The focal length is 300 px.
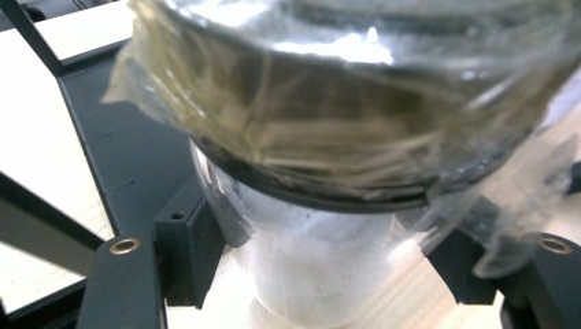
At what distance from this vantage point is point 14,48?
0.30 meters

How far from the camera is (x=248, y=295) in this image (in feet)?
0.55

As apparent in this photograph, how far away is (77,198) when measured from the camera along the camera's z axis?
0.638 feet

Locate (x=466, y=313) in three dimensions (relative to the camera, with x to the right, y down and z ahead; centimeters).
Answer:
(9.8, 8.3, 16.5)

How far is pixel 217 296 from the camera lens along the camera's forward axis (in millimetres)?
167

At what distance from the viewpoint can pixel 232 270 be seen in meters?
0.17

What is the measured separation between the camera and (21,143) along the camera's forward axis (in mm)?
218

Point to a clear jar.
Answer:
[311,281]

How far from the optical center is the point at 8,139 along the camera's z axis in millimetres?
218

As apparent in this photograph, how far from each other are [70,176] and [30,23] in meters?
0.17

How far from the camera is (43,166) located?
0.21 m

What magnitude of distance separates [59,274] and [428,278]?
216 mm

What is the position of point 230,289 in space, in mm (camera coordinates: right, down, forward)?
(-34, 71, 169)
